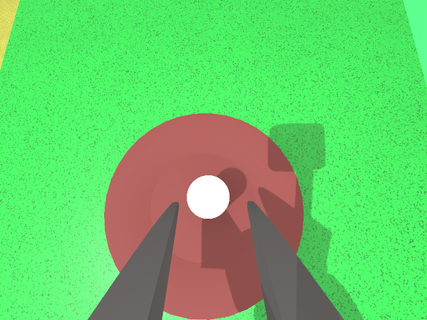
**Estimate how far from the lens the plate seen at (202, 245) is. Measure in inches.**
7.9 in

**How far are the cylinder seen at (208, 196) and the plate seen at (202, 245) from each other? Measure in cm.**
8.3 cm

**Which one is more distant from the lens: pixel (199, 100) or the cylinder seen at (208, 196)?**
pixel (199, 100)

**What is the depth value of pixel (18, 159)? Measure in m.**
0.240 m

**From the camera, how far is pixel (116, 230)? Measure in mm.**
199 mm

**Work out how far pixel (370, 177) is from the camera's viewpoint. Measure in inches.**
8.3 in

